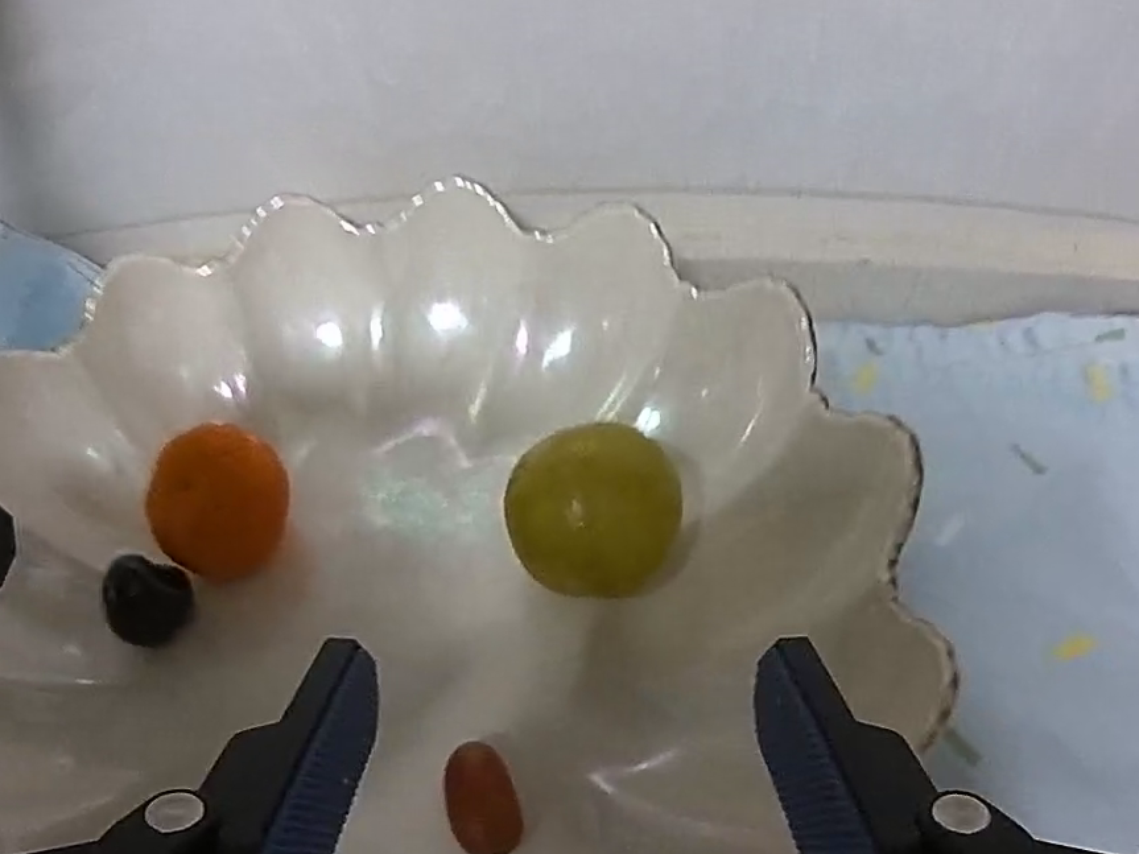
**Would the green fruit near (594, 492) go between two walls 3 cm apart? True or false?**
False

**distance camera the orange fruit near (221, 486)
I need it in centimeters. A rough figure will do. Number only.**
22

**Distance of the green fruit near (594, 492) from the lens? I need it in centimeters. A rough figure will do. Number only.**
20

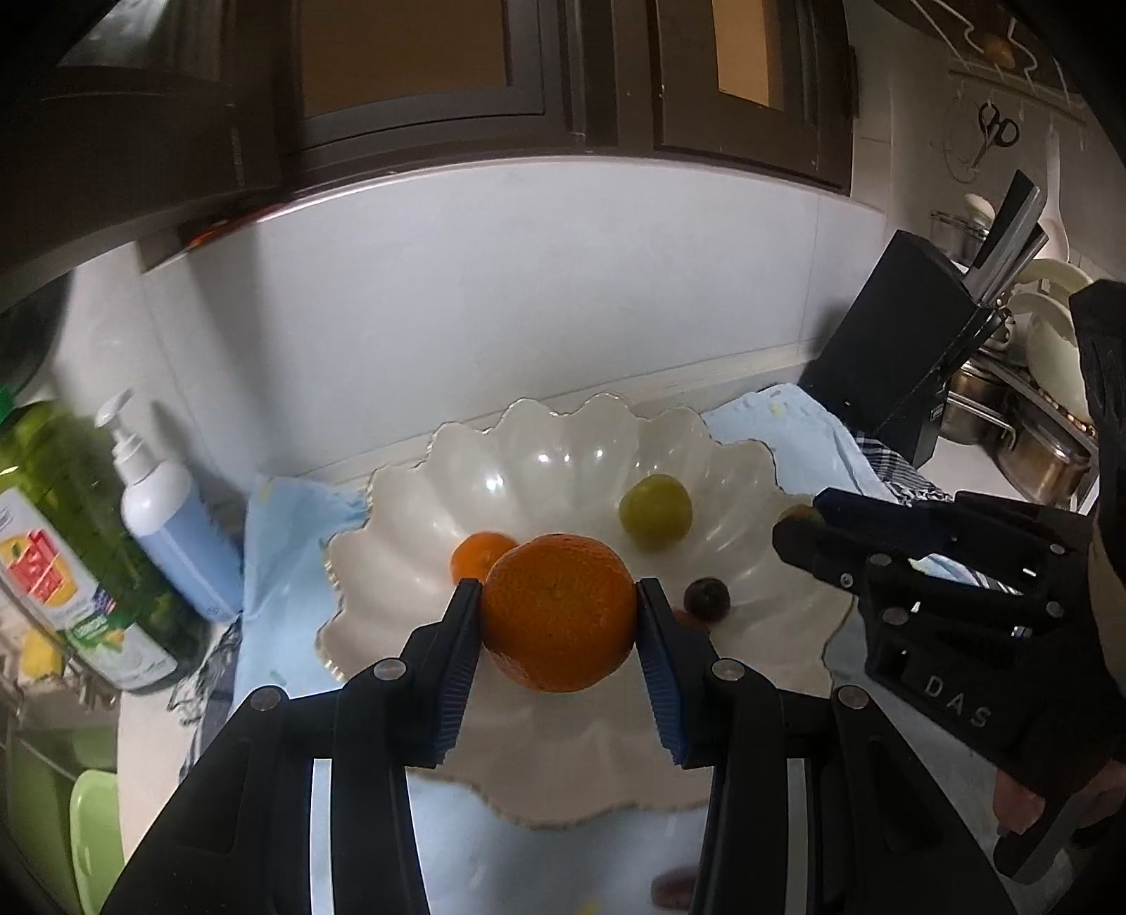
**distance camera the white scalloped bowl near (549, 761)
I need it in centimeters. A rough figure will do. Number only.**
17

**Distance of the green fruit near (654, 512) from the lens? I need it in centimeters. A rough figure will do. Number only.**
26

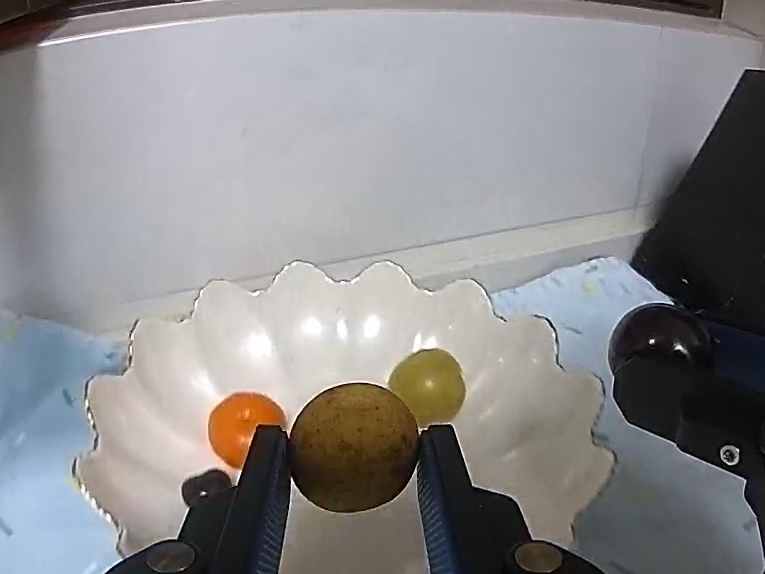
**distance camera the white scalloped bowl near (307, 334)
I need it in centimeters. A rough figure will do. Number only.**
43

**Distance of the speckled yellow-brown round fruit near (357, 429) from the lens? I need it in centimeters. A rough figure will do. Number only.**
11

